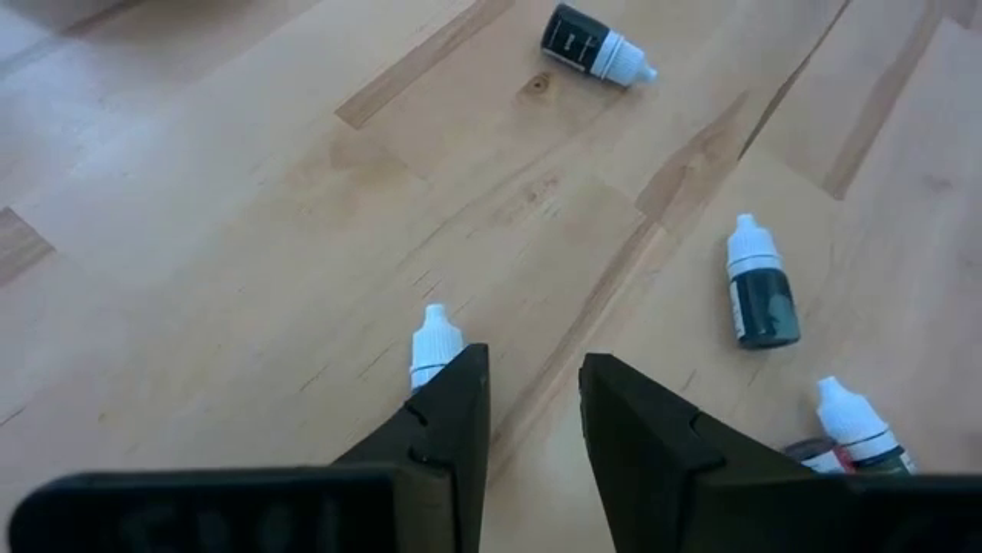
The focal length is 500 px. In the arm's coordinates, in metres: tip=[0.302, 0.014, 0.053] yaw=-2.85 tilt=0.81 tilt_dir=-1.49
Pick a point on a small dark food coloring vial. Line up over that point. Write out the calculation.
Small dark food coloring vial: pixel (764, 320)
Where the gripper would land: (495, 411)
Error right in the image: about 0.086 m
Error up in the image: about 0.028 m
Image right, in the arm's axes = (cos(yaw), sin(yaw)) = (cos(-2.85), sin(-2.85)) = (-0.958, -0.287)
Image up, in the arm's axes = (-sin(yaw), cos(yaw)) = (0.287, -0.958)
Move = error right * image right + error up * image up = 0.086 * (-0.958, -0.287) + 0.028 * (0.287, -0.958) = (-0.074, -0.052) m
New position = tip + move = (0.302, 0.014) + (-0.074, -0.052) = (0.228, -0.038) m
Length of the move = sqrt((-0.074)^2 + (-0.052)^2) = 0.090 m
Already lined up (within 0.02 m)? 0.090 >= 0.02, so no
